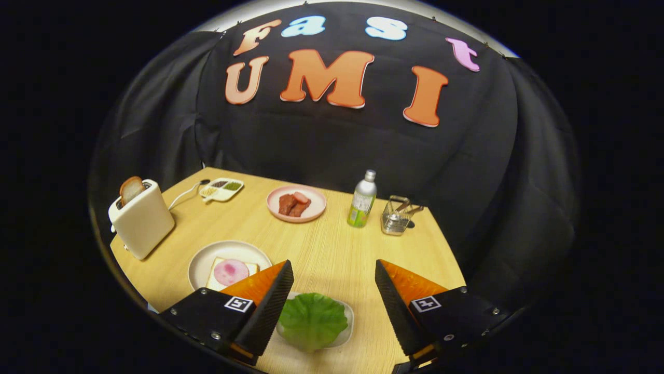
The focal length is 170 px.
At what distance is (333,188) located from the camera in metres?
0.802

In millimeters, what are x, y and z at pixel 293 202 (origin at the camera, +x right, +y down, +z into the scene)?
(-137, 33, 532)

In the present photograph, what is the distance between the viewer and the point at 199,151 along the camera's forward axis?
825 millimetres

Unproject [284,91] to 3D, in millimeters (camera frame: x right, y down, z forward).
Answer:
(-230, -511, 591)

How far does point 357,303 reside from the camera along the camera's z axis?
27.2cm

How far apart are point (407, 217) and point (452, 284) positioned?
266mm

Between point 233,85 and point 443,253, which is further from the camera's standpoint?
point 233,85

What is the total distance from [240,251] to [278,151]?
1.936 feet

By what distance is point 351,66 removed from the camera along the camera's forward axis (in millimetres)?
483

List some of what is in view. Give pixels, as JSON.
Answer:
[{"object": "clear tray", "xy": [346, 333]}]

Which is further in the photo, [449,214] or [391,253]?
[449,214]

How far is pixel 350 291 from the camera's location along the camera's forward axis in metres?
0.299

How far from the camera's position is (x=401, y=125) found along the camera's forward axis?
57.7 cm

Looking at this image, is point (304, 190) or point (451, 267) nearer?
point (451, 267)

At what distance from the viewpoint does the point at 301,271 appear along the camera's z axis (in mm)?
334

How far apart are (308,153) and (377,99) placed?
1.307 ft

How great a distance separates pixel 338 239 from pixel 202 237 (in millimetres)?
387

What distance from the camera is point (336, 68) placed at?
19.59 inches
